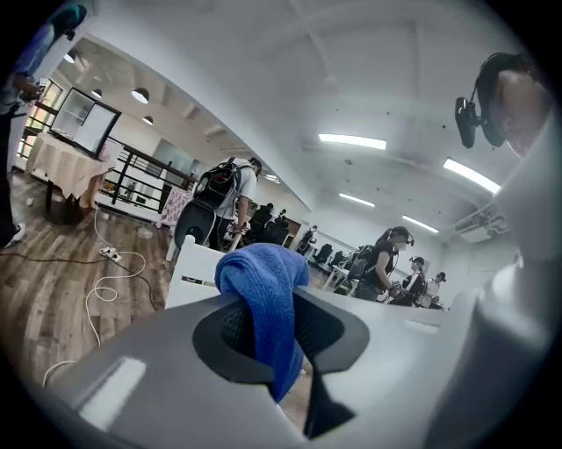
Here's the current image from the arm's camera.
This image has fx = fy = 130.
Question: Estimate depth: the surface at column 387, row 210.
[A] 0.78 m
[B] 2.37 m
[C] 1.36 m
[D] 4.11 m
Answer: [D]

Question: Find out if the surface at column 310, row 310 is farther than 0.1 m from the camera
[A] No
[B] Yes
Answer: [A]

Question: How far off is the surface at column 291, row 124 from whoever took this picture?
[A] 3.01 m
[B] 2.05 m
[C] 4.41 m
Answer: [A]

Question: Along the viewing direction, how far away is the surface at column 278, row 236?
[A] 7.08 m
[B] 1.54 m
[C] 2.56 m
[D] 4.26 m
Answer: [C]

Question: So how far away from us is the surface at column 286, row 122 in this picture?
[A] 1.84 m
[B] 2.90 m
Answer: [B]

